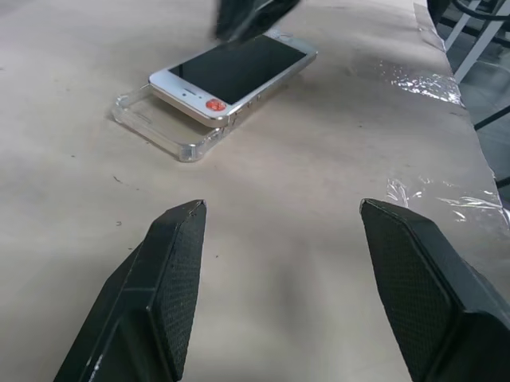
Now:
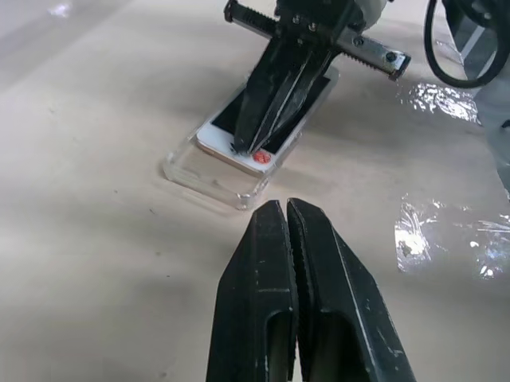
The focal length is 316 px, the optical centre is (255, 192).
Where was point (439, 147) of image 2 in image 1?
[424, 126]
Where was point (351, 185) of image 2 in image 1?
[335, 157]
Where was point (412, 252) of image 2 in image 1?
hidden
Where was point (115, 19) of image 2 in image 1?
out of view
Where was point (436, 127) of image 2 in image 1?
[420, 107]
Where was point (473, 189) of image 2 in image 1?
[459, 166]
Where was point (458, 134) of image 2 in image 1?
[442, 115]
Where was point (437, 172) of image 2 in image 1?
[423, 149]
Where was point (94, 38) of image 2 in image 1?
out of view
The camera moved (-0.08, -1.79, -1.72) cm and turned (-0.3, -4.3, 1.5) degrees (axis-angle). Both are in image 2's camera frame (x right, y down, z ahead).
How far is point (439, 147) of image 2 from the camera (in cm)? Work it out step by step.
In image 1: (424, 126)
Lens distortion: small
With the camera's turn undone = (424, 126) rotated by (0.3, 4.3, -1.5) degrees = (454, 116)
Shift in y = 116 − 147 = -31 px
Pixels from centre = 116 − 192 = -76 px
Depth = (focal length × move down − pixels from centre × move ahead) ÷ shift = (316 × (-1.79) − (-76) × (-1.72)) ÷ (-31) = (-565.64 − 130.72) ÷ (-31) = -696.36 ÷ (-31) = 22.5 cm
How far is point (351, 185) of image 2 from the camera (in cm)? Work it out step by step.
In image 1: (335, 157)
Lens distortion: small
With the camera's turn undone = (335, 157) rotated by (0.3, 4.3, -1.5) degrees = (360, 152)
Shift in y = 152 − 185 = -33 px
Pixels from centre = 152 − 192 = -40 px
Depth = (focal length × move down − pixels from centre × move ahead) ÷ shift = (316 × (-1.79) − (-40) × (-1.72)) ÷ (-33) = (-565.64 − 68.8) ÷ (-33) = -634.44 ÷ (-33) = 19.2 cm
